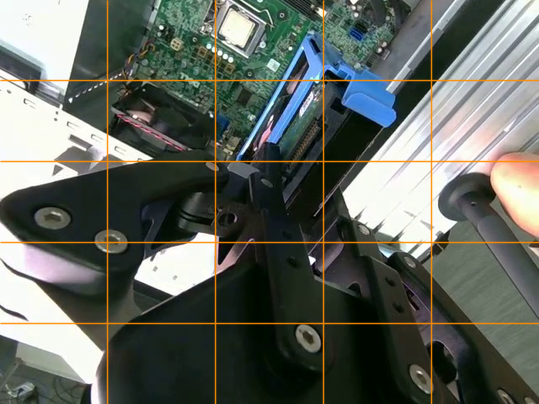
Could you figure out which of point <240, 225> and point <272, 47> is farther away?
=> point <272, 47>
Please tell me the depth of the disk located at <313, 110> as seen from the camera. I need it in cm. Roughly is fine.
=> 14 centimetres
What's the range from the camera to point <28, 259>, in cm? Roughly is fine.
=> 6 centimetres
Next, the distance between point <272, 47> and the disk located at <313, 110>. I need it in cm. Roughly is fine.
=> 29 centimetres
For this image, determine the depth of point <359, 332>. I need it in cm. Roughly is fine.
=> 8 centimetres
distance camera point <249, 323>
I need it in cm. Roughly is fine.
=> 7 centimetres
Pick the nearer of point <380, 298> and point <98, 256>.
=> point <98, 256>
